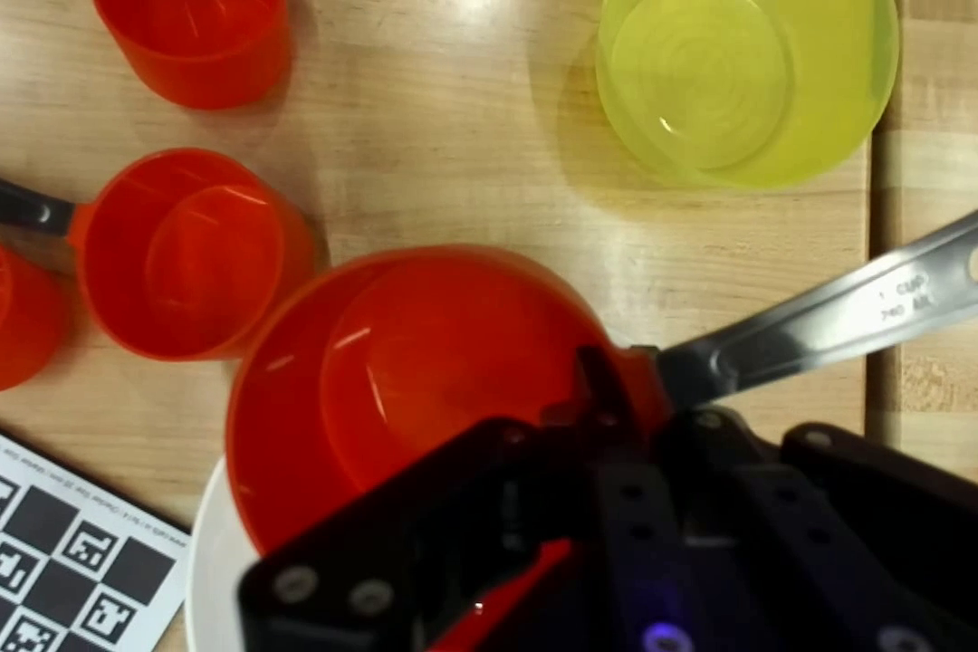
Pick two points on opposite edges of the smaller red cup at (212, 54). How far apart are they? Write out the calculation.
Physical span: about 5.6 cm
Opposite edges: (124, 54), (291, 54)
Span in the image = 291 - 124 = 167 px
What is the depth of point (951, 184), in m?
0.31
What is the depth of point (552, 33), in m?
0.28
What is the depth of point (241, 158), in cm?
26.6
